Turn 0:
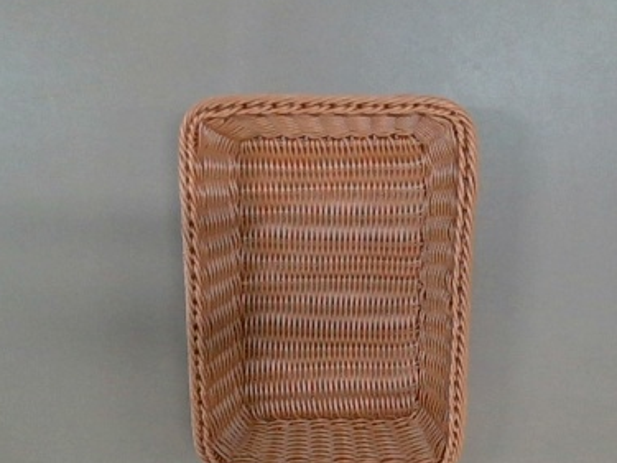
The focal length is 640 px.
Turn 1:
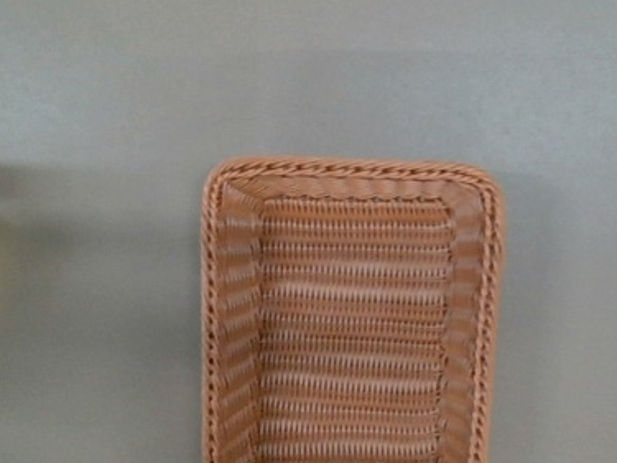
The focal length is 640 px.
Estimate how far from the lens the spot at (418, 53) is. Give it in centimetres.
54.9 centimeters

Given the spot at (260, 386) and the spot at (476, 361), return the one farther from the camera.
the spot at (260, 386)

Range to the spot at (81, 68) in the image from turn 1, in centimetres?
60.5 centimeters

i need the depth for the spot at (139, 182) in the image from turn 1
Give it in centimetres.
60.6 centimeters

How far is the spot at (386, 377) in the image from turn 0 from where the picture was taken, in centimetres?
60.7 centimeters

